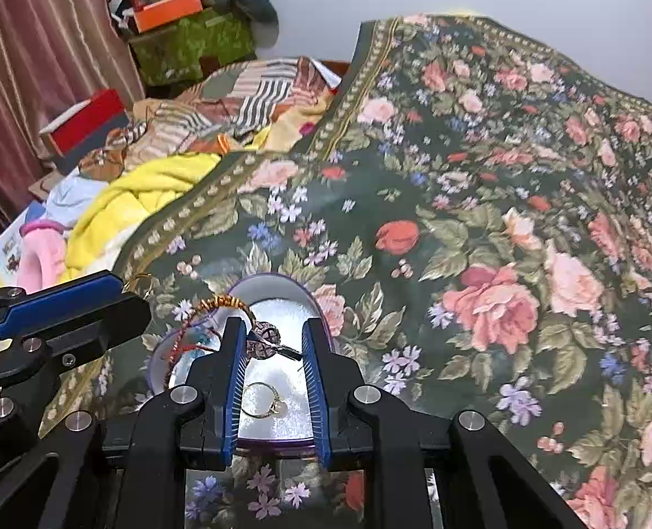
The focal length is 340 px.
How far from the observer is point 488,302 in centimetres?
18.5

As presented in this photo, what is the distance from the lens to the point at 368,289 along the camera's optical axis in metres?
0.213

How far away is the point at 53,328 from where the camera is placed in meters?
0.085

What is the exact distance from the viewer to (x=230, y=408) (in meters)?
0.076

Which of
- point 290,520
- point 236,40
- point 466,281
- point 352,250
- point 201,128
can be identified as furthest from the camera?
point 236,40

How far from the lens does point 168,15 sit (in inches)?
39.05

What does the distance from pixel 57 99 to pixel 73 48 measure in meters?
0.267

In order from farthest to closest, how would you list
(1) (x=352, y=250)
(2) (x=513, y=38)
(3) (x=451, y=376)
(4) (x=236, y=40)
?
(4) (x=236, y=40)
(2) (x=513, y=38)
(1) (x=352, y=250)
(3) (x=451, y=376)

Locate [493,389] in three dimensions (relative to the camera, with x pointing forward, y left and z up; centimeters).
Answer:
(16.1, -9.2, -6.6)

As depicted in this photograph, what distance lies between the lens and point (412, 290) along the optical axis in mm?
202

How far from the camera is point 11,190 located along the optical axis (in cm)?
101.5

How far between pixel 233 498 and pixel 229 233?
180mm

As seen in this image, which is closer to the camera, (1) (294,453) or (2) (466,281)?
(1) (294,453)

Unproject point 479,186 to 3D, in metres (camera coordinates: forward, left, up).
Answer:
(0.272, -0.135, 0.065)

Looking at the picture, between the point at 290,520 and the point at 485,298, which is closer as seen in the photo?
the point at 290,520

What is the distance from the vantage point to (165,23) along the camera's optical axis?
103.9 centimetres

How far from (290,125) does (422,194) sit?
1.038ft

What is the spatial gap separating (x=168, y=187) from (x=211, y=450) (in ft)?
1.258

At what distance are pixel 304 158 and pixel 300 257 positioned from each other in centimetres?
11.9

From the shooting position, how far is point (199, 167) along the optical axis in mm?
404

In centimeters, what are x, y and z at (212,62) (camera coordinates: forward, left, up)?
(98.5, 36.4, 69.3)

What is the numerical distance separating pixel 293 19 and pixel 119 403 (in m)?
1.643
